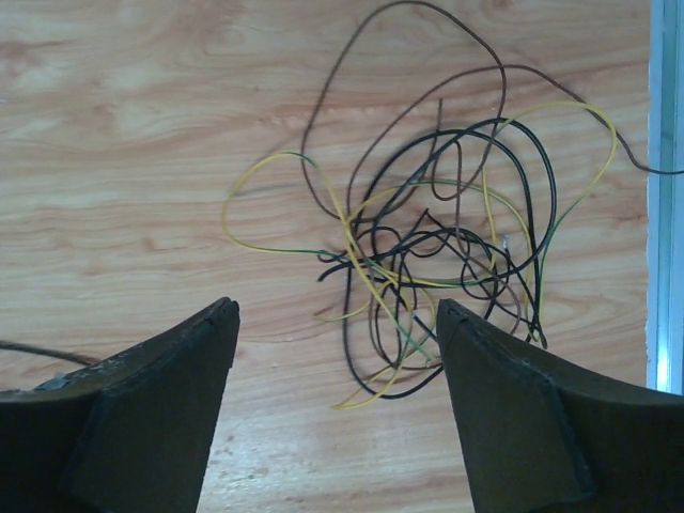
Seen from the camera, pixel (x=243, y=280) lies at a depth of 0.252 metres.
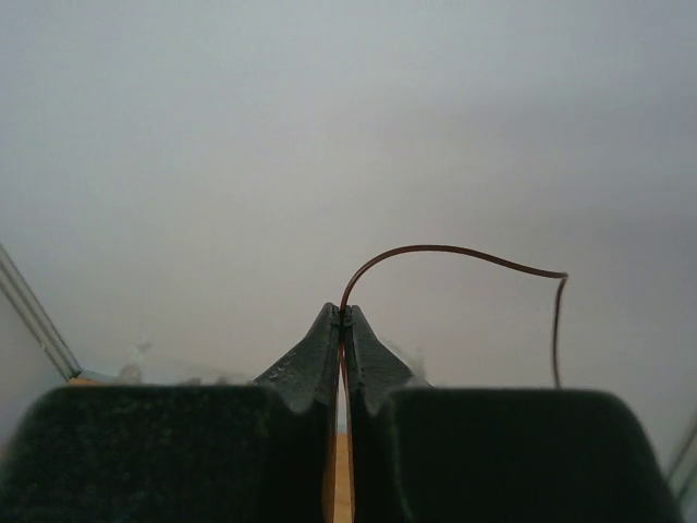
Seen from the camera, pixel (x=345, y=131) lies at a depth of 0.487 metres.
